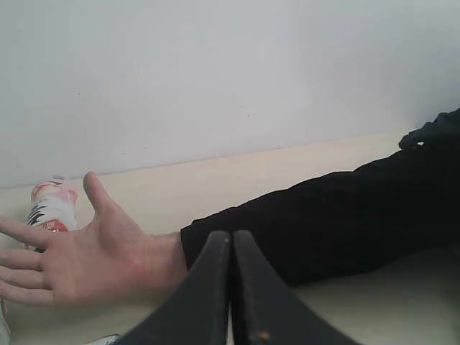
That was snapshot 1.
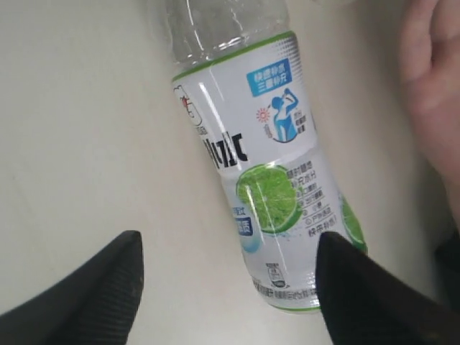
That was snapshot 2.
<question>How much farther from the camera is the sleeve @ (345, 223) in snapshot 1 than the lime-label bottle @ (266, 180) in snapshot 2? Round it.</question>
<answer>15 centimetres</answer>
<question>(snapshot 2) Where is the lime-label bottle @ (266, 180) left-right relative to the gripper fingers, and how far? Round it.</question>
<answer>Right 2 centimetres</answer>
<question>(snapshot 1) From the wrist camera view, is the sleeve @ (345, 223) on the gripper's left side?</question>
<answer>No</answer>
